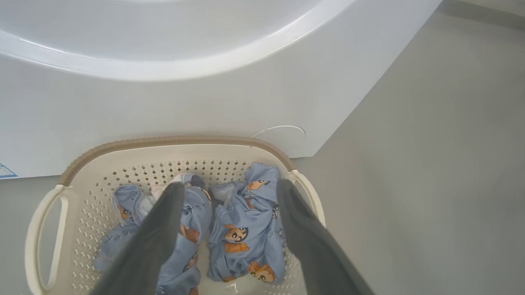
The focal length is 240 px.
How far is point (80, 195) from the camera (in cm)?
27.7
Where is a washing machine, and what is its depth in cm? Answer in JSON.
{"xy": [169, 96], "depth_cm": 26.5}
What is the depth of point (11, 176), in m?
0.349
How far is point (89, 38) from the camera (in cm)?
20.8
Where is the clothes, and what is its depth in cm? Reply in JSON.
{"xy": [247, 227], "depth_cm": 29.6}
